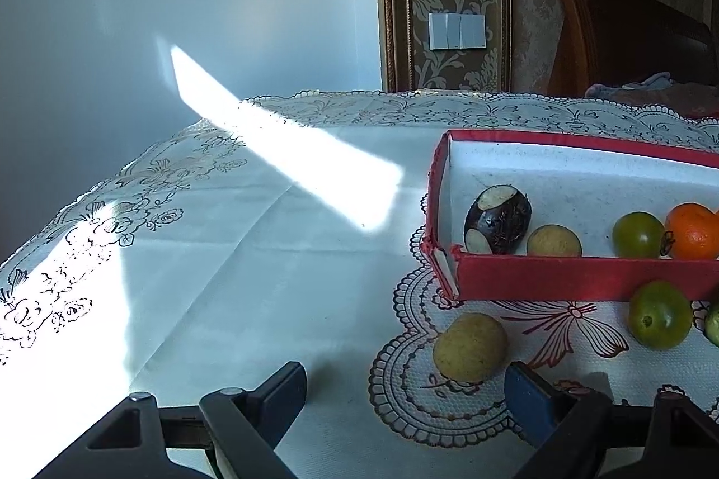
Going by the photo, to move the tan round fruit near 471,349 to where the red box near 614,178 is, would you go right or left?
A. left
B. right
B

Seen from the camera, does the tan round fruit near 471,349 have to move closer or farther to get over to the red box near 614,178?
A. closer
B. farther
B

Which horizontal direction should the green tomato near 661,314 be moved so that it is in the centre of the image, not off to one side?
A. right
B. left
B

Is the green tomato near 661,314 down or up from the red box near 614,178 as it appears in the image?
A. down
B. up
A

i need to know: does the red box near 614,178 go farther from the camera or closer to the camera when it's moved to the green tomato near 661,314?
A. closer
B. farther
A

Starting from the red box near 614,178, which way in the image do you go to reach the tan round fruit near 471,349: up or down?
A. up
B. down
B

